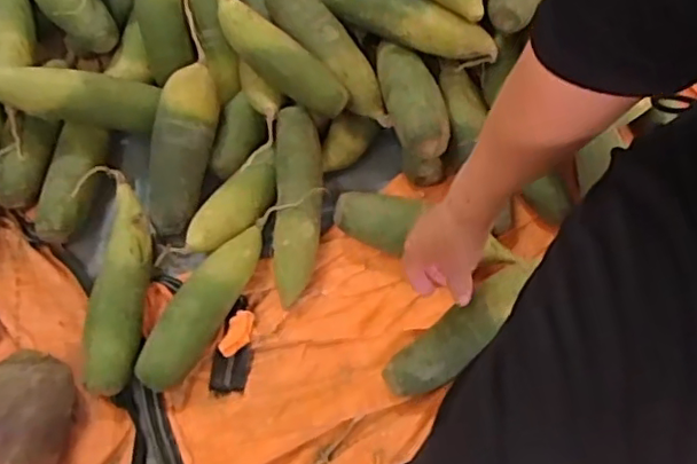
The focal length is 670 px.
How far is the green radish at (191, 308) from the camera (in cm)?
67.4
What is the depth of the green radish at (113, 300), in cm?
68.4
